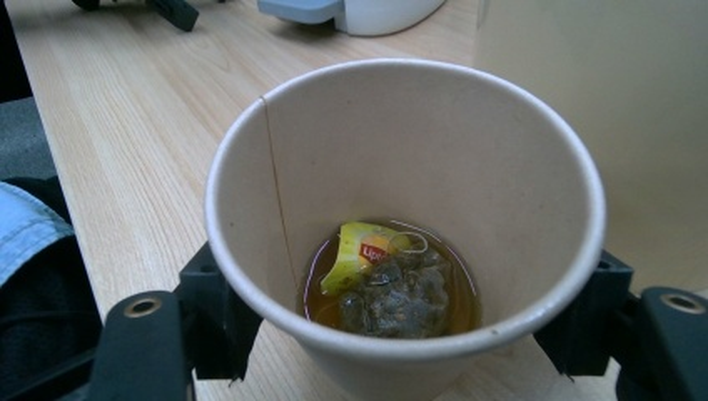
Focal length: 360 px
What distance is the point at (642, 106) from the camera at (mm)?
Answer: It's roughly 103 mm from the lens.
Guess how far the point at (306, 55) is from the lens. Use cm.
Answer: Close to 28.9 cm.
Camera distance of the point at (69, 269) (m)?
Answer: Estimated at 0.221 m.
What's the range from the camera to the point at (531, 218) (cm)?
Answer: The point at (531, 218) sits about 8.4 cm away.
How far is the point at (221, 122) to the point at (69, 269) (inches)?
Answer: I get 5.1 in.
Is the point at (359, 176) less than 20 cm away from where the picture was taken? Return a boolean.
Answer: True
